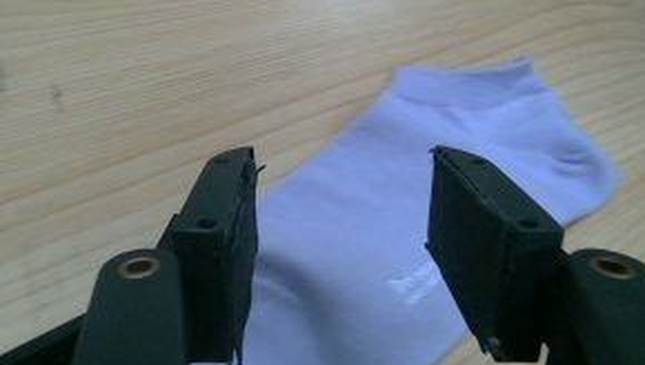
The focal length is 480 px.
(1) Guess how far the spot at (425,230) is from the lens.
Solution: Approx. 7.1 in.
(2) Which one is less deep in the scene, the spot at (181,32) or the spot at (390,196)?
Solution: The spot at (390,196).
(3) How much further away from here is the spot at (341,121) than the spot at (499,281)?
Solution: Approx. 5.0 in.
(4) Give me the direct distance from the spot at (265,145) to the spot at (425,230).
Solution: Approx. 2.7 in.
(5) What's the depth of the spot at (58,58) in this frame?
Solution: Approx. 7.9 in.
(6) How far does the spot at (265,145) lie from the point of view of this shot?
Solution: Approx. 7.6 in.
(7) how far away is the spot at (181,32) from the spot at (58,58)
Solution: Approx. 2.1 in.
